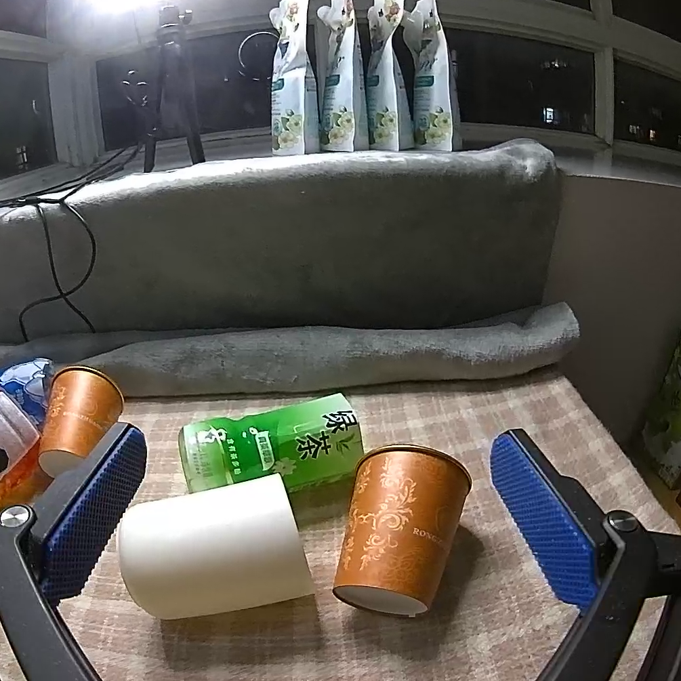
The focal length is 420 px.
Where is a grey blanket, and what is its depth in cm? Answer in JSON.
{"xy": [306, 358], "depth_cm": 36.4}
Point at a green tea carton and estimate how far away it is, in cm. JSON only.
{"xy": [310, 444], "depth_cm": 25.3}
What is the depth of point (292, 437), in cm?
25.2
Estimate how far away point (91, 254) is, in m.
0.36
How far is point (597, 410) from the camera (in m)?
0.48
